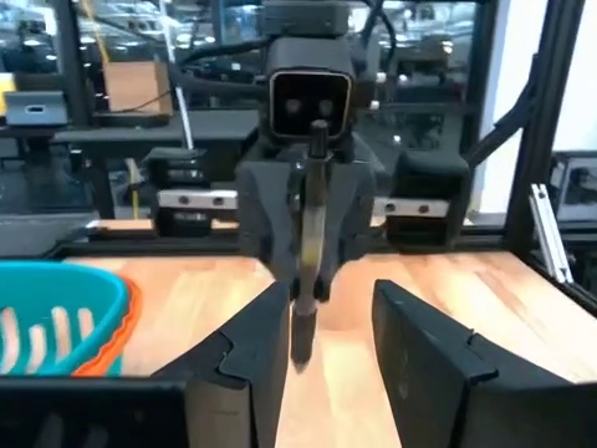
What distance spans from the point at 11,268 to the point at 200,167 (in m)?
0.246

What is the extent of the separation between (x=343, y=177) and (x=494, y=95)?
3.582m

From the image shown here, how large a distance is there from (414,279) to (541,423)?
1.778 feet

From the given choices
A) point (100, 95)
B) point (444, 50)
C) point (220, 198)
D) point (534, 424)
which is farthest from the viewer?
point (444, 50)

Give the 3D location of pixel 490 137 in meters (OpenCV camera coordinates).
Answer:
(0.286, -0.129, 0.602)

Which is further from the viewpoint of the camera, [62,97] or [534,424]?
[62,97]

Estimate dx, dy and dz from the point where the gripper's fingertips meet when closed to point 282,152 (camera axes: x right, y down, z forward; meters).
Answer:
(-0.018, -0.063, 0.135)

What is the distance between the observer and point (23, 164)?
9.960ft

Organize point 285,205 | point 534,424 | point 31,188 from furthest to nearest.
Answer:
point 31,188
point 285,205
point 534,424

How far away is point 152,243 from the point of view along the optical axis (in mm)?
641

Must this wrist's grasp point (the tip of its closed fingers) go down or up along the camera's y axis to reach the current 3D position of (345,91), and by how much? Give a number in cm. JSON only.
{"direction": "up", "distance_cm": 9.3}

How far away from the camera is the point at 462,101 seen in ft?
11.253

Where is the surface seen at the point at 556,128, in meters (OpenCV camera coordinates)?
(0.379, -0.140, 0.593)

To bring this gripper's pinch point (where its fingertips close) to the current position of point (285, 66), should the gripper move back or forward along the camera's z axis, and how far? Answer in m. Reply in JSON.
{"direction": "forward", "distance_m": 0.104}

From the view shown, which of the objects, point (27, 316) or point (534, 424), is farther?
point (27, 316)

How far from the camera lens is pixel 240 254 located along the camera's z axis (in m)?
0.634

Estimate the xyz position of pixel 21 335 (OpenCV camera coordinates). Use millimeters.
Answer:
(-266, 107, 379)

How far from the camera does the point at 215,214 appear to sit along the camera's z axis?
243 millimetres

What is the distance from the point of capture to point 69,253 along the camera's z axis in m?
0.619

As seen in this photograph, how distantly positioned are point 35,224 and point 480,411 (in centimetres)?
343.8

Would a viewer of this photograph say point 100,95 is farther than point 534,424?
Yes

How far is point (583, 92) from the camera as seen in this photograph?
2.988 metres

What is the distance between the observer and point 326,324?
46.1 cm

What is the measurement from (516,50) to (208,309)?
3530 mm

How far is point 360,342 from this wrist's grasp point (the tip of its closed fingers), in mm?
341

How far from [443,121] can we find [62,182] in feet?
10.335

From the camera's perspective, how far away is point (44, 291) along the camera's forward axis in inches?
14.64
